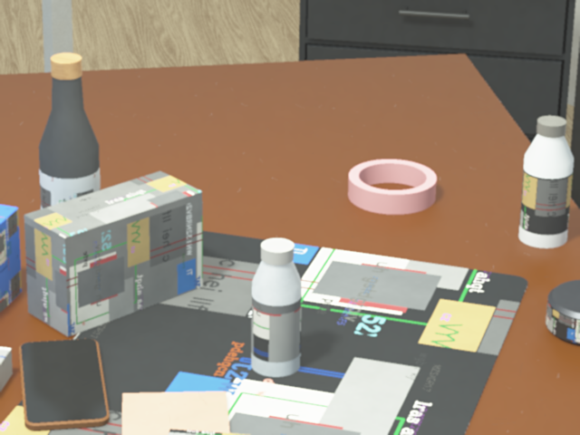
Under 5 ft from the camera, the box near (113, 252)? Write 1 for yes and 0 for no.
0

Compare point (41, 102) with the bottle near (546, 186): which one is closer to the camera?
bottle near (546, 186)

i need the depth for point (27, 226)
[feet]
6.3

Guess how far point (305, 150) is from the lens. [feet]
7.7

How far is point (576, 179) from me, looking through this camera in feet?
14.4

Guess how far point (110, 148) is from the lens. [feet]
7.7

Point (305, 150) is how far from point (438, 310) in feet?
1.4

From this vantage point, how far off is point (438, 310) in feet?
6.5

